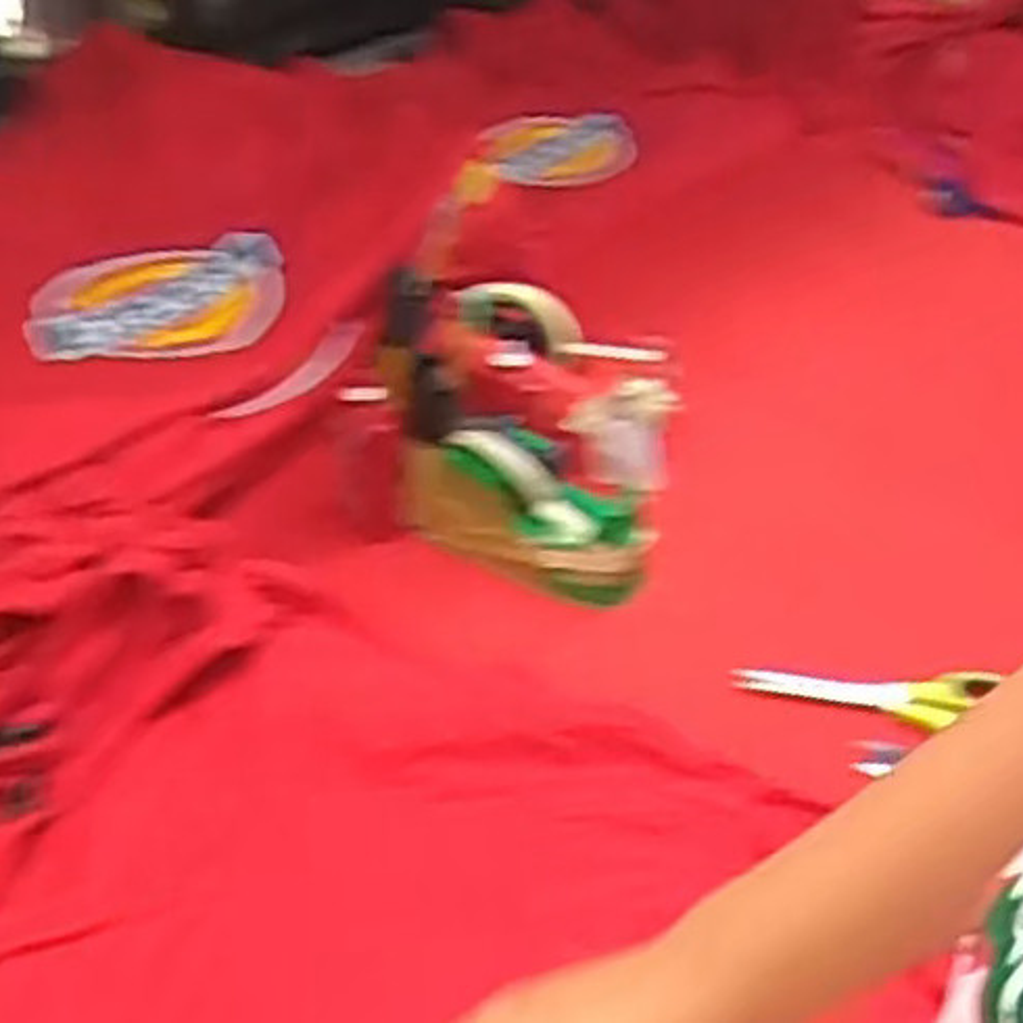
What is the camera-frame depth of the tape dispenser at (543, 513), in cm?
93.4
